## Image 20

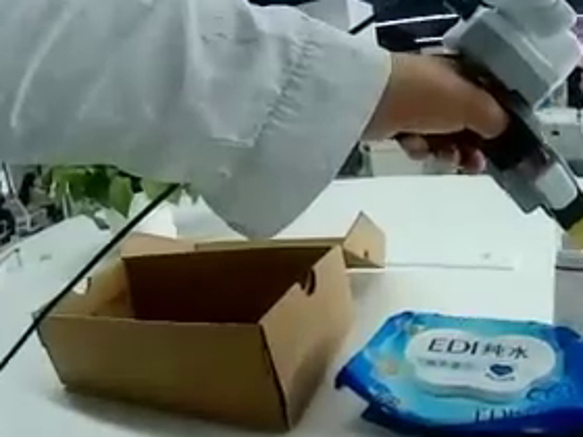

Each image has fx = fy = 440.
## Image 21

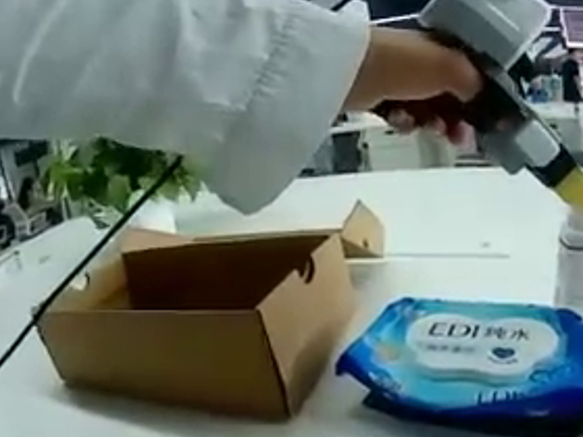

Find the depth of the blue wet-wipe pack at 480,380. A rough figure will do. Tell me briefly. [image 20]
The depth is 25 centimetres.
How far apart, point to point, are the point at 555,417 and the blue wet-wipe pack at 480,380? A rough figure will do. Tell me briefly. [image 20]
roughly 6 centimetres
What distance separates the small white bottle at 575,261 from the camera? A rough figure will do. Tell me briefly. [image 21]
28 centimetres or so.
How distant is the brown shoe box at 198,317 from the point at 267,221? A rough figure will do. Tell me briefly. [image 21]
Somewhere around 60 centimetres.
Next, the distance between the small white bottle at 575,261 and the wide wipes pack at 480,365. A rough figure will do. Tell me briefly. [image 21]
Approximately 12 centimetres.
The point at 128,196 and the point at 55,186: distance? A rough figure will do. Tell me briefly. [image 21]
Straight line: 20 centimetres.
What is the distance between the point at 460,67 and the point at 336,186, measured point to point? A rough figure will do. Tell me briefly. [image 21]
Approximately 88 centimetres.
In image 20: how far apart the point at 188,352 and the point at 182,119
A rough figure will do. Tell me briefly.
Approximately 20 centimetres.
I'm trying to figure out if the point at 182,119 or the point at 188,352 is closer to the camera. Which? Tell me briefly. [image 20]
That would be the point at 182,119.
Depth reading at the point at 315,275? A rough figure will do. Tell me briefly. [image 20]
Looks like 35 centimetres.
